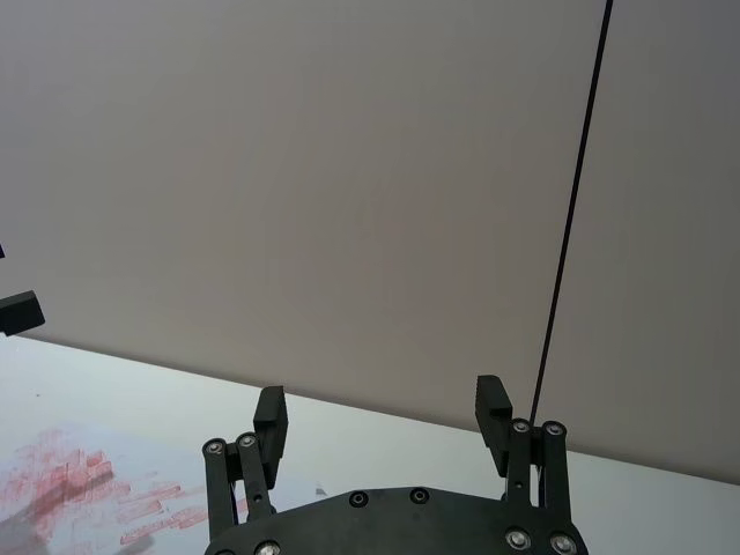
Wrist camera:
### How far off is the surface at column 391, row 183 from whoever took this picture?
0.378 m.

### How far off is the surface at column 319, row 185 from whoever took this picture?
0.397 m.

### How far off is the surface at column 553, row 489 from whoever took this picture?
0.120 m.

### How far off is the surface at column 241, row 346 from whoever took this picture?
0.490 m.

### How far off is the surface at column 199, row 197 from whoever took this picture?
0.436 m.

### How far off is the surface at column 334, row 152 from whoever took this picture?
0.382 m.

